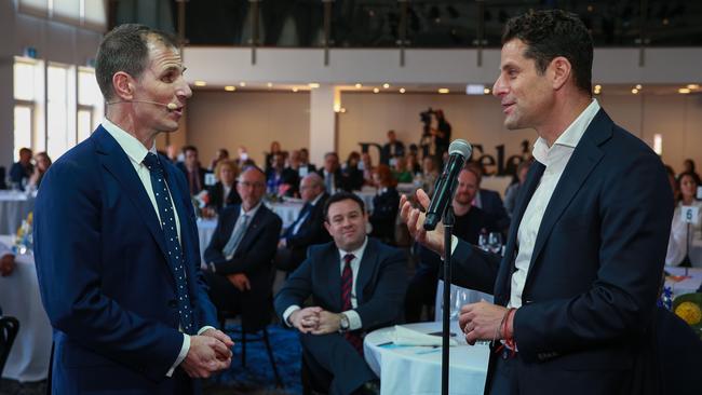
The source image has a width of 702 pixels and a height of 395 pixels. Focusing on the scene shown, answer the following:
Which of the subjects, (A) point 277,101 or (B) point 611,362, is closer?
(B) point 611,362

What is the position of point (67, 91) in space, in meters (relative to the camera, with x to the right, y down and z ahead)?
(-5.75, -2.16, 19.27)

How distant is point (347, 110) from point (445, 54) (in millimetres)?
5727

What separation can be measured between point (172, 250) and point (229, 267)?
4.24 meters

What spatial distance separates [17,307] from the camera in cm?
604

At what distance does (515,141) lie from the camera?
2370cm

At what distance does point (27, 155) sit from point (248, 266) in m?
9.52

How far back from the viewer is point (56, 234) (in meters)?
2.19

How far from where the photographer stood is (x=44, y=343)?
19.9 ft

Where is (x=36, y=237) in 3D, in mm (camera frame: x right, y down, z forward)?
(-751, 97, 2266)

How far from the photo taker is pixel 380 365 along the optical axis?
3889 mm

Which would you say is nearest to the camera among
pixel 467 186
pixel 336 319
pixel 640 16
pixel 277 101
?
pixel 336 319

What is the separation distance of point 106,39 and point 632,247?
138 cm

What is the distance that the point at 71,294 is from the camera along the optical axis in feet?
7.13

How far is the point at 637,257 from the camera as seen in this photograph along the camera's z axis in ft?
6.52

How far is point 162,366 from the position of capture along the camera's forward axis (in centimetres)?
229

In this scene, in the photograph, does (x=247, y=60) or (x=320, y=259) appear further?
(x=247, y=60)

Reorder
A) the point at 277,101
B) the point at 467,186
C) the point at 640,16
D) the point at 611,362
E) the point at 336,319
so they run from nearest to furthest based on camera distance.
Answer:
the point at 611,362, the point at 336,319, the point at 467,186, the point at 640,16, the point at 277,101

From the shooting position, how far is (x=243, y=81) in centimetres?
2003

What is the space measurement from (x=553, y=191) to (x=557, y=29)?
1.21 ft

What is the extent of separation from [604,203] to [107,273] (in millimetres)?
1161

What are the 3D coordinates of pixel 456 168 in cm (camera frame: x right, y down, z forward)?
(24, -6, 215)

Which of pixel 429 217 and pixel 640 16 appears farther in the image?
pixel 640 16
